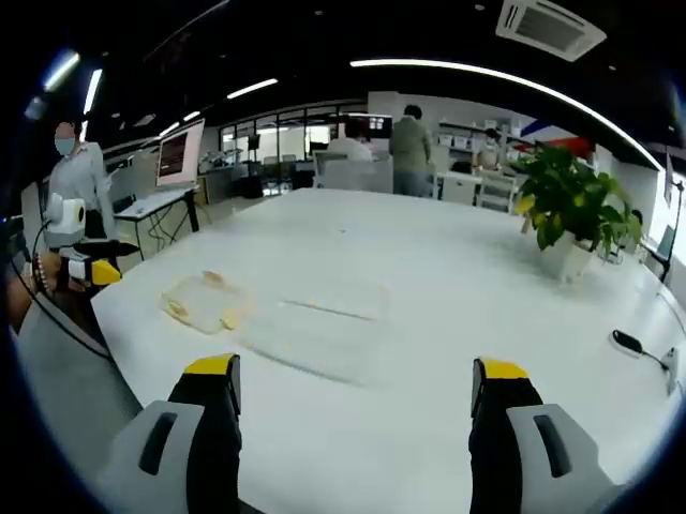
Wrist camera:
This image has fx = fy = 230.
- Which of the surface at (341,241) and the surface at (493,190) is at the greater distance from the camera?
- the surface at (493,190)
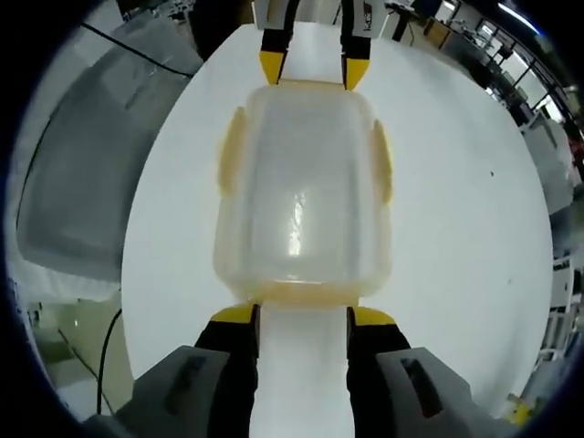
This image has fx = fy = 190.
- Which of the surface at (387,114) and the surface at (284,153) is at the greater distance from the camera?
- the surface at (387,114)
